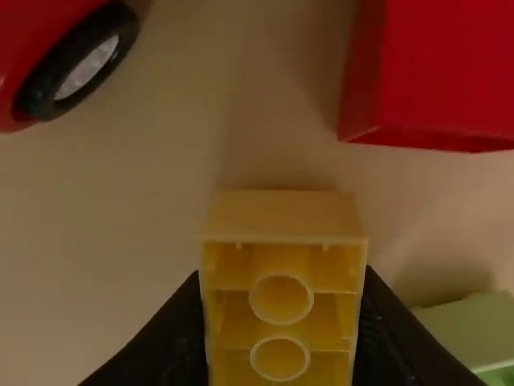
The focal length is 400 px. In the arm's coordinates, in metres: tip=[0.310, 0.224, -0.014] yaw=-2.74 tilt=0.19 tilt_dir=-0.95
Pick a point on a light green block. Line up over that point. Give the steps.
Light green block: pixel (487, 336)
Going straight down, the gripper lands at: (284, 289)
Offset right in the image ≈ 0.047 m
Offset up in the image ≈ -0.008 m
Image right, in the arm's axes = (cos(yaw), sin(yaw)) = (cos(-2.74), sin(-2.74)) = (-0.920, -0.391)
Image up, in the arm's axes = (-sin(yaw), cos(yaw)) = (0.391, -0.920)
Move = offset right × image right + offset up × image up = 0.047 × (-0.920, -0.391) + (-0.008) × (0.391, -0.920) = (-0.046, -0.011) m
Target = tip + move = (0.310, 0.224) + (-0.046, -0.011) = (0.264, 0.213) m
Distance to move = √((-0.046)² + (-0.011)²) = 0.047 m
Lined up before the move (within 0.02 m)? 0.047 ≥ 0.02, so no
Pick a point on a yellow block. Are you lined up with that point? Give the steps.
Yellow block: pixel (284, 218)
Going straight down, the gripper lands at: (284, 289)
Offset right in the image ≈ 0.000 m
Offset up in the image ≈ 0.023 m
Image right, in the arm's axes = (cos(yaw), sin(yaw)) = (cos(-2.74), sin(-2.74)) = (-0.920, -0.391)
Image up, in the arm's axes = (-sin(yaw), cos(yaw)) = (0.391, -0.920)
Move = offset right × image right + offset up × image up = 0.000 × (-0.920, -0.391) + 0.023 × (0.391, -0.920) = (0.009, -0.021) m
Target = tip + move = (0.310, 0.224) + (0.009, -0.021) = (0.319, 0.203) m
Distance to move = √(0.009² + (-0.021)²) = 0.023 m
Lined up (within 0.02 m)? 0.023 ≥ 0.02, so no
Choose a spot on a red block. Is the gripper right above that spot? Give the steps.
Red block: pixel (477, 44)
Going straight down, the gripper lands at: (284, 289)
Offset right in the image ≈ 0.031 m
Offset up in the image ≈ 0.057 m
Image right, in the arm's axes = (cos(yaw), sin(yaw)) = (cos(-2.74), sin(-2.74)) = (-0.920, -0.391)
Image up, in the arm's axes = (-sin(yaw), cos(yaw)) = (0.391, -0.920)
Move = offset right × image right + offset up × image up = 0.031 × (-0.920, -0.391) + 0.057 × (0.391, -0.920) = (-0.006, -0.065) m
Target = tip + move = (0.310, 0.224) + (-0.006, -0.065) = (0.304, 0.159) m
Distance to move = √((-0.006)² + (-0.065)²) = 0.065 m
Lined up (within 0.02 m)? 0.065 ≥ 0.02, so no
